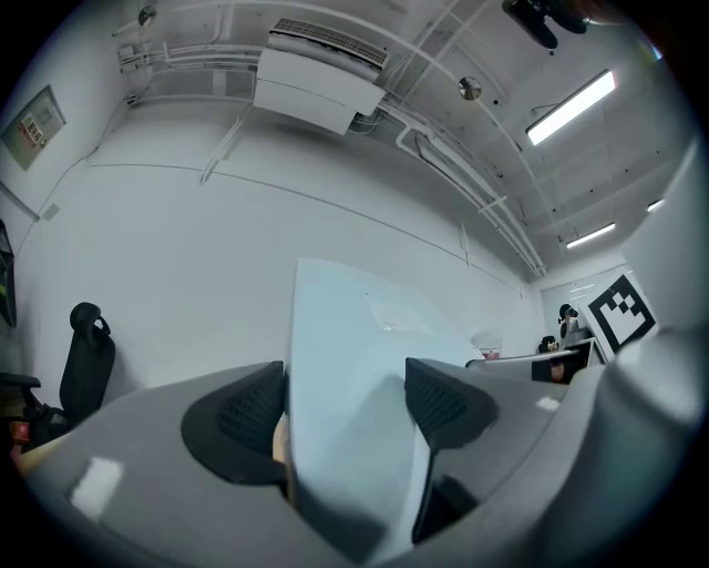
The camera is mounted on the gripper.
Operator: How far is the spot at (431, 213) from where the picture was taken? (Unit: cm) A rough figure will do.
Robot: 180 centimeters.
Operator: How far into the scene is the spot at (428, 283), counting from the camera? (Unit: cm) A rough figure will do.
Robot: 141 centimeters.
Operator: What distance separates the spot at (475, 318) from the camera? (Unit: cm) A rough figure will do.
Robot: 163 centimeters.
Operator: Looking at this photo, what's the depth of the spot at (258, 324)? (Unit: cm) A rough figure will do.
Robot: 78 centimeters.
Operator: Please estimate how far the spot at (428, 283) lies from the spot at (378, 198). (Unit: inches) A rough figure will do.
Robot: 36 inches.
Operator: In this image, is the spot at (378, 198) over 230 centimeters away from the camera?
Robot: No.
